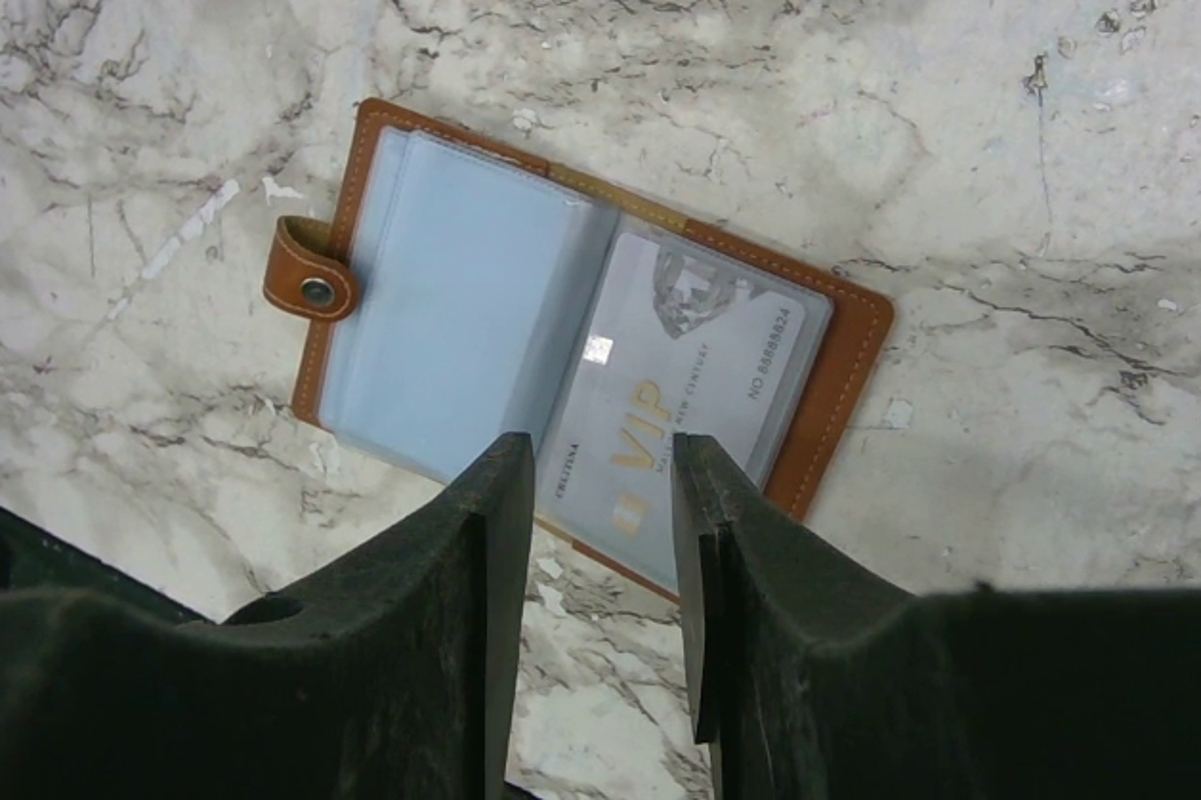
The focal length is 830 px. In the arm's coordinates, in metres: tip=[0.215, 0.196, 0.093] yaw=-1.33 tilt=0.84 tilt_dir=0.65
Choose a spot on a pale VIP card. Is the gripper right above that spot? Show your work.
Pale VIP card: pixel (686, 369)
Where the gripper would land: (725, 385)
Offset right in the image ≈ -0.011 m
Offset up in the image ≈ 0.004 m
Image right, in the arm's axes = (cos(yaw), sin(yaw)) = (cos(-1.33), sin(-1.33)) = (0.238, -0.971)
Image up, in the arm's axes = (-sin(yaw), cos(yaw)) = (0.971, 0.238)
Move = offset right * image right + offset up * image up = -0.011 * (0.238, -0.971) + 0.004 * (0.971, 0.238) = (0.001, 0.012) m
Target = tip + move = (0.215, 0.196) + (0.001, 0.012) = (0.216, 0.208) m
Length of the move = sqrt(0.001^2 + 0.012^2) = 0.012 m
Lined up (within 0.02 m)? 0.012 < 0.02, so yes
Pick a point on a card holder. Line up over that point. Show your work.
Card holder: pixel (459, 293)
Where the gripper would land: (725, 385)
Offset right in the image ≈ -0.077 m
Offset up in the image ≈ 0.023 m
Image right, in the arm's axes = (cos(yaw), sin(yaw)) = (cos(-1.33), sin(-1.33)) = (0.238, -0.971)
Image up, in the arm's axes = (-sin(yaw), cos(yaw)) = (0.971, 0.238)
Move = offset right * image right + offset up * image up = -0.077 * (0.238, -0.971) + 0.023 * (0.971, 0.238) = (0.004, 0.080) m
Target = tip + move = (0.215, 0.196) + (0.004, 0.080) = (0.219, 0.276) m
Length of the move = sqrt(0.004^2 + 0.080^2) = 0.080 m
Already lined up (within 0.02 m)? 0.080 >= 0.02, so no
